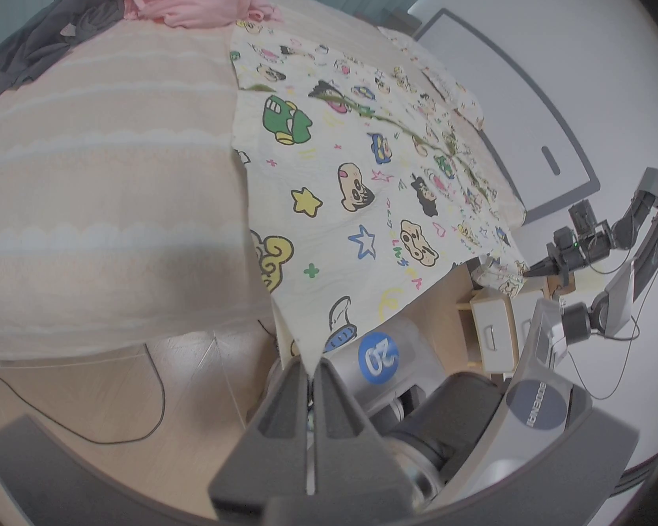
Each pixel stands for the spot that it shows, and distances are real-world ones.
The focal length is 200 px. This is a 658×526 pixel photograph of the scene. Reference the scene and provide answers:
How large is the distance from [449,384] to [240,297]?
1.097 feet

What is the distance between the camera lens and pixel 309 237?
5.62 inches

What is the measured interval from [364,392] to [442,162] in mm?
432

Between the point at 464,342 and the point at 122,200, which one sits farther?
the point at 464,342

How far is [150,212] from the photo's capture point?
9.3 centimetres

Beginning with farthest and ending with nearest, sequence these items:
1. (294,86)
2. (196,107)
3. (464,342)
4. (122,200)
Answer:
(464,342) → (294,86) → (196,107) → (122,200)

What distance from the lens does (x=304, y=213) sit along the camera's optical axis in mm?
148

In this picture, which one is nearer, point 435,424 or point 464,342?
point 435,424

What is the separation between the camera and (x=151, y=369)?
0.33 meters

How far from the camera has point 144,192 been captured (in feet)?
0.30

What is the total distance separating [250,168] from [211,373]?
1.606ft

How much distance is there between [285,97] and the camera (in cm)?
17.4

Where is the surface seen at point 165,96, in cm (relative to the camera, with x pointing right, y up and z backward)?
(-13.7, 14.3, -10.8)

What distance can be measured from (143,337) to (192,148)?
16.1 centimetres

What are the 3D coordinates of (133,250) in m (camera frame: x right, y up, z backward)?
(-0.114, 0.006, -0.087)

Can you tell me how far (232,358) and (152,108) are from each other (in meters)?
0.51

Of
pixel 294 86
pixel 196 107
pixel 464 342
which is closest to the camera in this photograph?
pixel 196 107

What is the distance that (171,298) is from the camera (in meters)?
0.11

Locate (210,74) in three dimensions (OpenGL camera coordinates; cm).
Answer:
(-11.7, 19.2, -13.6)

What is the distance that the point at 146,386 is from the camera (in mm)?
316

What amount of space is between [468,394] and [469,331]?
3.235 ft

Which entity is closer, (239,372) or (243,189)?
(243,189)

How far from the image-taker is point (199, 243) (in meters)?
0.11
